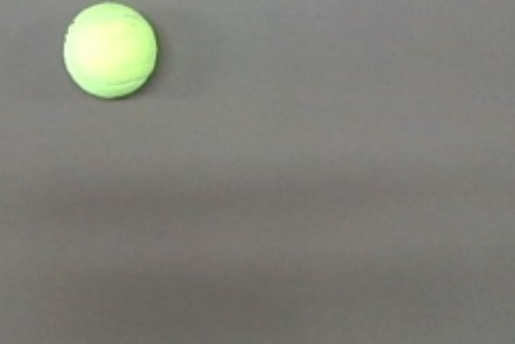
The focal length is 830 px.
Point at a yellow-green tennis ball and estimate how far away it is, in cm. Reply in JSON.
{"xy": [107, 43], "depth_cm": 57.3}
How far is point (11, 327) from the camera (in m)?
0.653
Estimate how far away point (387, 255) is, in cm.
63.4
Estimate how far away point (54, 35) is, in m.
0.622
